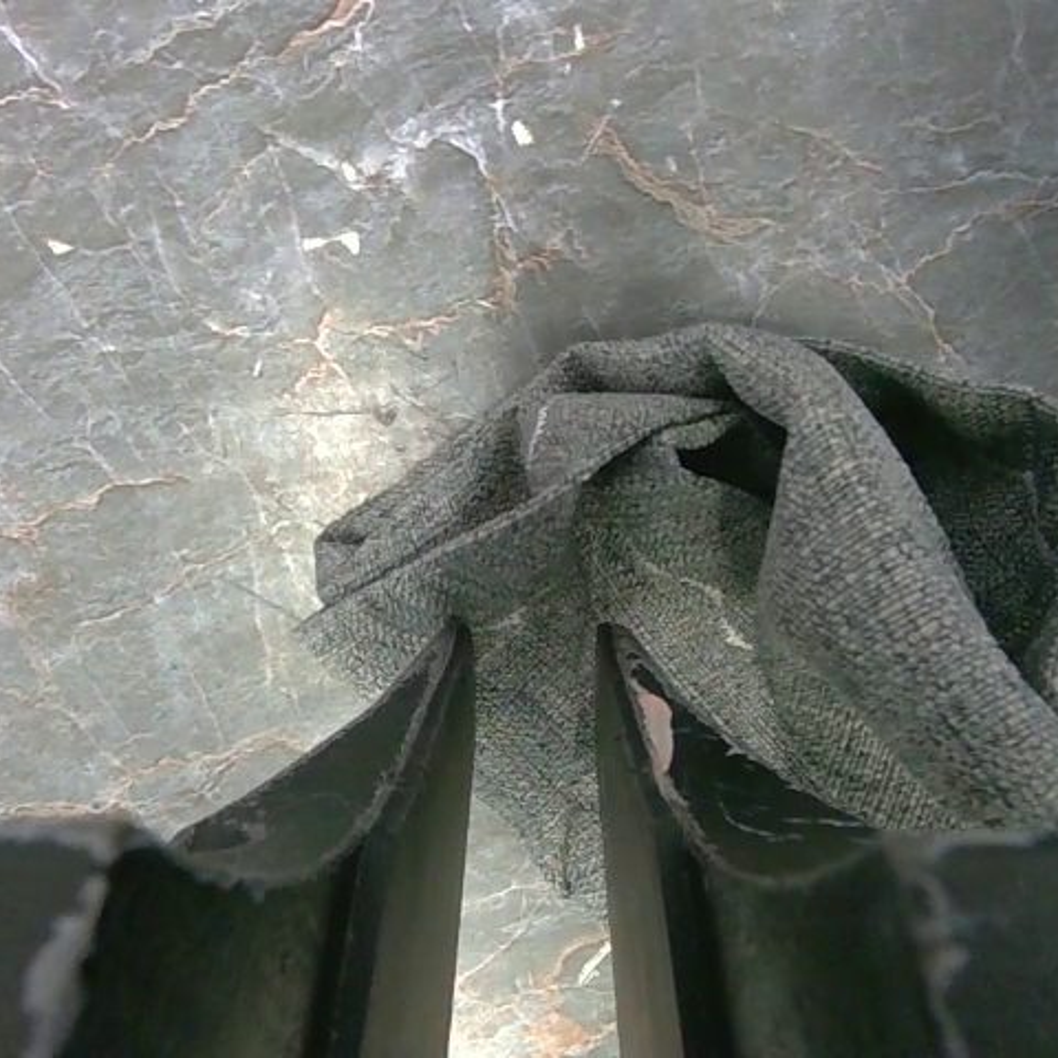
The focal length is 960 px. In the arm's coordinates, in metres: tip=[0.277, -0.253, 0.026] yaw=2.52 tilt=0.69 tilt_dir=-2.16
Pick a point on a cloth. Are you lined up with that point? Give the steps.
Cloth: pixel (836, 519)
Going straight down, the gripper lands at: (533, 640)
Gap right in the image ≈ 0.037 m
Gap up in the image ≈ 0.027 m
Image right, in the arm's axes = (cos(yaw), sin(yaw)) = (cos(2.52), sin(2.52)) = (-0.813, 0.582)
Image up, in the arm's axes = (-sin(yaw), cos(yaw)) = (-0.582, -0.813)
Move = gap right · image right + gap up · image up = 0.037 · (-0.813, 0.582) + 0.027 · (-0.582, -0.813) = (-0.046, 0.000) m
New position = tip + move = (0.277, -0.253) + (-0.046, 0.000) = (0.231, -0.253) m
Distance to move = √((-0.046)² + 0.000²) = 0.046 m
Lined up (within 0.02 m)? 0.046 ≥ 0.02, so no
